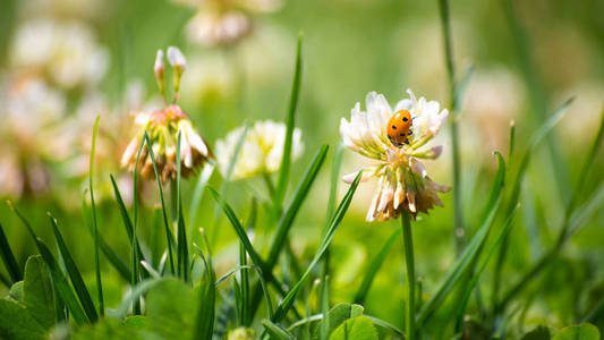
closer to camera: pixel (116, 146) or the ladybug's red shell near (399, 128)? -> the ladybug's red shell near (399, 128)
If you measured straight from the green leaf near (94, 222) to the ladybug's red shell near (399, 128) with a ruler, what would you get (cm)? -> approximately 5.2 cm
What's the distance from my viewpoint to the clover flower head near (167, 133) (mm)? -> approximately 146 mm
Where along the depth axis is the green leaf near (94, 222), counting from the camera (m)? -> approximately 0.138 m
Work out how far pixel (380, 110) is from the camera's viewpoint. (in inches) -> approximately 5.4 in
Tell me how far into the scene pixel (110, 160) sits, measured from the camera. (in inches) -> approximately 8.3 in
